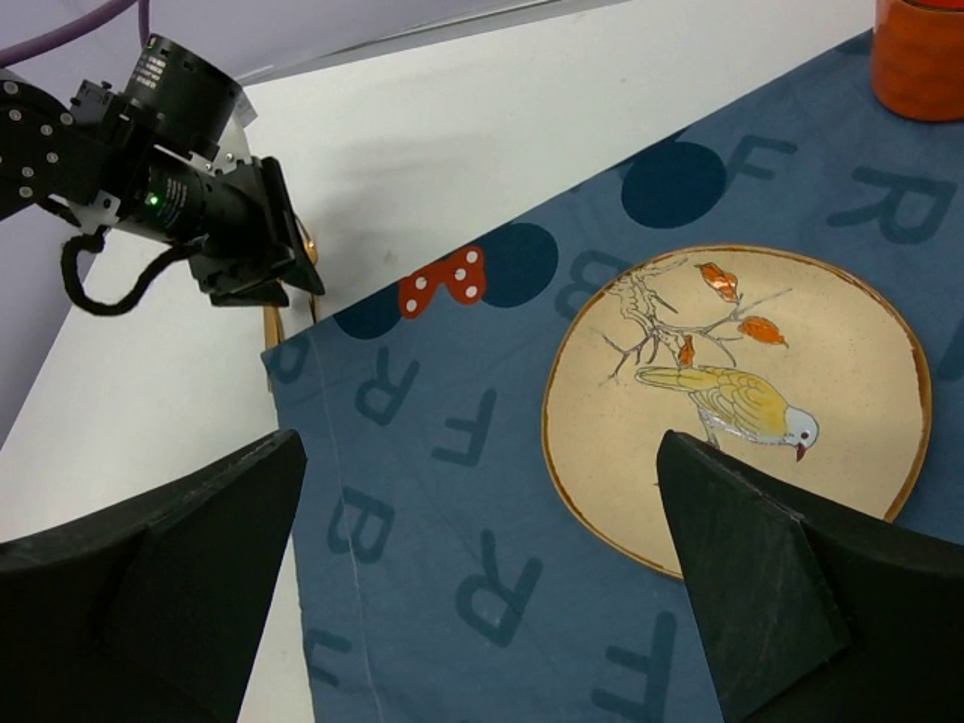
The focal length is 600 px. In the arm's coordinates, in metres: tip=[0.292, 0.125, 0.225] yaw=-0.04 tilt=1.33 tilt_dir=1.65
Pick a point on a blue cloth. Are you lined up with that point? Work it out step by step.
Blue cloth: pixel (463, 601)
Spot straight below the gripper: (645, 548)
Offset right in the image ≈ -0.118 m
Offset up in the image ≈ -0.023 m
Image right, in the arm's axes = (cos(yaw), sin(yaw)) = (cos(-0.04), sin(-0.04)) = (0.999, -0.040)
Image up, in the arm's axes = (-sin(yaw), cos(yaw)) = (0.040, 0.999)
Move = offset right · image right + offset up · image up = -0.118 · (0.999, -0.040) + (-0.023) · (0.040, 0.999) = (-0.119, -0.018) m
Target = tip + move = (0.292, 0.125) + (-0.119, -0.018) = (0.173, 0.107) m
Length of the move = √((-0.119)² + (-0.018)²) = 0.120 m
Lined up (within 0.02 m)? 0.120 ≥ 0.02, so no
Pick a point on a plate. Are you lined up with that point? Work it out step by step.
Plate: pixel (764, 353)
Spot straight below the gripper: (645, 548)
Offset right in the image ≈ 0.077 m
Offset up in the image ≈ 0.104 m
Image right, in the arm's axes = (cos(yaw), sin(yaw)) = (cos(-0.04), sin(-0.04)) = (0.999, -0.040)
Image up, in the arm's axes = (-sin(yaw), cos(yaw)) = (0.040, 0.999)
Move = offset right · image right + offset up · image up = 0.077 · (0.999, -0.040) + 0.104 · (0.040, 0.999) = (0.081, 0.101) m
Target = tip + move = (0.292, 0.125) + (0.081, 0.101) = (0.373, 0.226) m
Length of the move = √(0.081² + 0.101²) = 0.129 m
Lined up (within 0.02 m)? 0.129 ≥ 0.02, so no
